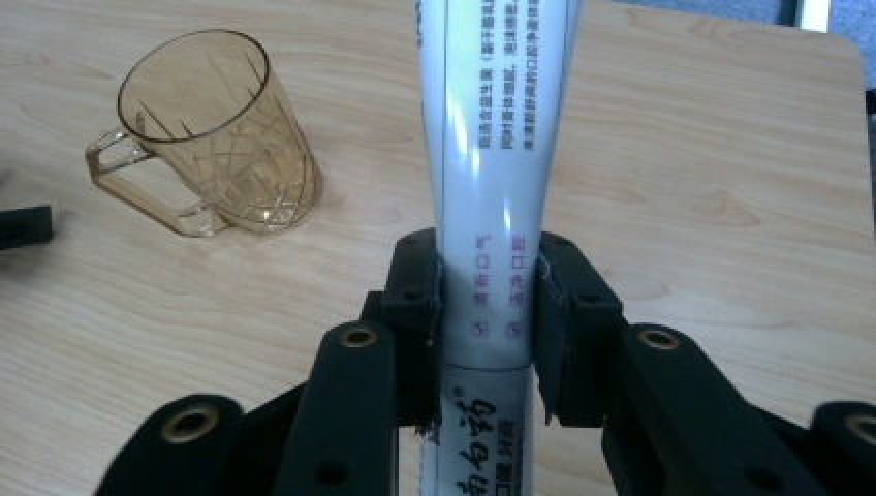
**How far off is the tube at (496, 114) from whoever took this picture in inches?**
3.2

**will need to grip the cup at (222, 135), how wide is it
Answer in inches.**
4.1

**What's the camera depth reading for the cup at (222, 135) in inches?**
8.3

